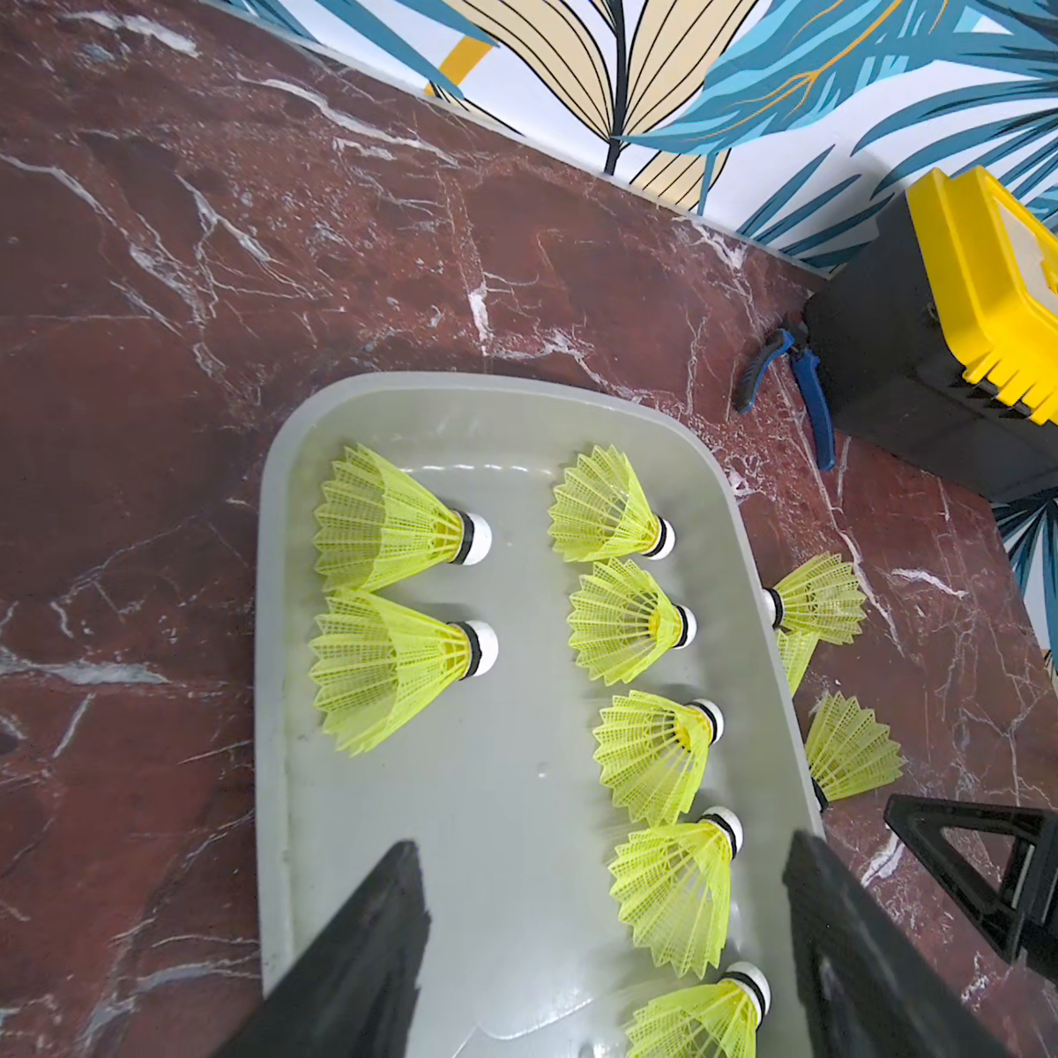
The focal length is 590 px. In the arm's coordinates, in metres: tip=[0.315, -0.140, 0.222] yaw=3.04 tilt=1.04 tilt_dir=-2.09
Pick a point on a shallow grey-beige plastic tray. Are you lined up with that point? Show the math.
Shallow grey-beige plastic tray: pixel (480, 784)
Spot straight below the gripper: (331, 843)
Offset right in the picture ≈ 0.064 m
Offset up in the picture ≈ 0.023 m
Picture right, in the arm's axes = (cos(yaw), sin(yaw)) = (cos(3.04), sin(3.04)) = (-0.995, 0.101)
Picture up, in the arm's axes = (-sin(yaw), cos(yaw)) = (-0.101, -0.995)
Move = offset right * picture right + offset up * picture up = 0.064 * (-0.995, 0.101) + 0.023 * (-0.101, -0.995) = (-0.066, -0.016) m
Target = tip + move = (0.315, -0.140) + (-0.066, -0.016) = (0.249, -0.156) m
Distance to move = sqrt((-0.066)^2 + (-0.016)^2) = 0.068 m
Lined up (within 0.02 m)? 0.068 >= 0.02, so no
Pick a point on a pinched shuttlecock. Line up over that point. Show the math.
Pinched shuttlecock: pixel (628, 622)
Spot straight below the gripper: (331, 843)
Offset right in the picture ≈ 0.134 m
Offset up in the picture ≈ 0.103 m
Picture right, in the arm's axes = (cos(yaw), sin(yaw)) = (cos(3.04), sin(3.04)) = (-0.995, 0.101)
Picture up, in the arm's axes = (-sin(yaw), cos(yaw)) = (-0.101, -0.995)
Move = offset right * picture right + offset up * picture up = 0.134 * (-0.995, 0.101) + 0.103 * (-0.101, -0.995) = (-0.144, -0.089) m
Target = tip + move = (0.315, -0.140) + (-0.144, -0.089) = (0.171, -0.229) m
Distance to move = sqrt((-0.144)^2 + (-0.089)^2) = 0.169 m
Lined up before the move (within 0.02 m)? 0.169 >= 0.02, so no
